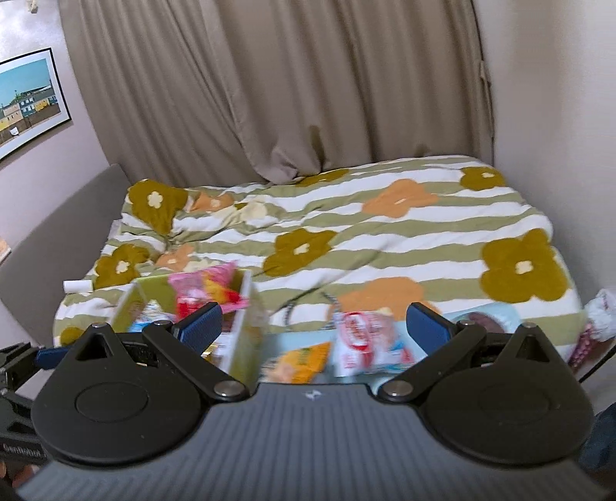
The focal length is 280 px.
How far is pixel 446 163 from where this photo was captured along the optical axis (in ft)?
3.75

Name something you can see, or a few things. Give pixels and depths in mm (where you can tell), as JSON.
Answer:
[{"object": "green box", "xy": [246, 347], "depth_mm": 354}, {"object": "cable", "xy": [288, 314]}, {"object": "pink bag", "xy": [204, 287], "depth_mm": 351}, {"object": "green striped flower duvet", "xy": [347, 239], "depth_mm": 879}, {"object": "orange bag", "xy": [304, 358], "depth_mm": 328}]

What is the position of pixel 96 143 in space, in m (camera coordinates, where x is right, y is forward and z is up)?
(-1.300, 1.306, 0.565)

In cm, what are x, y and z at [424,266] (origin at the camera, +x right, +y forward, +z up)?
(30.5, 73.5, -8.0)

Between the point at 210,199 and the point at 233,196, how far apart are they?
0.407 ft

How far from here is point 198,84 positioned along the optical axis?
3.868 ft

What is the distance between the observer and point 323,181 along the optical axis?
4.061ft

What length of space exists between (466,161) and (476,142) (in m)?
0.20

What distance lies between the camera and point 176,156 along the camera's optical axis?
1435 mm

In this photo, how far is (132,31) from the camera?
38.23 inches

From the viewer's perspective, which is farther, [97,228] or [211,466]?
[97,228]

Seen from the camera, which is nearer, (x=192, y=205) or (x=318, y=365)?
(x=318, y=365)

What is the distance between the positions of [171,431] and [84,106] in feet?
6.32

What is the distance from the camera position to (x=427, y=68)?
41.91 inches

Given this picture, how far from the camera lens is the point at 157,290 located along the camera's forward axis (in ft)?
1.51

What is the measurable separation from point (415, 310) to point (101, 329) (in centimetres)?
12.4

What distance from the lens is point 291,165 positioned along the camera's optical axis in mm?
1356
